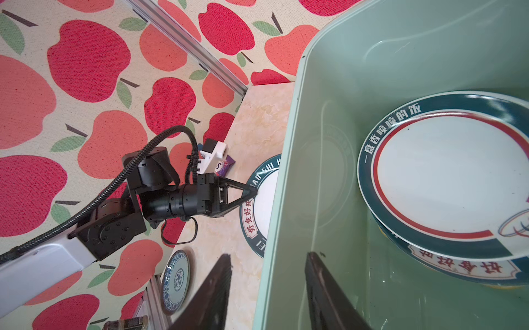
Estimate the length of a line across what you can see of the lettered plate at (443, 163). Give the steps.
Actual span ~ 17.7 cm
Opposite edges: (443, 93), (443, 255)
Span in pixels = 255 - 93 = 162 px
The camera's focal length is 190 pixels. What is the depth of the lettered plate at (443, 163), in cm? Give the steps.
Distance = focal length * actual span / span in pixels = 190 * 17.7 / 162 = 20.8 cm
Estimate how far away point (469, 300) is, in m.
0.193
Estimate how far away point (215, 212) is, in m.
0.330
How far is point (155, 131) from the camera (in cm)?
58.8
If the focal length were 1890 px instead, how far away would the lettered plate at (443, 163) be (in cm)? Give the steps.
Distance = focal length * actual span / span in pixels = 1890 * 17.7 / 162 = 206.5 cm
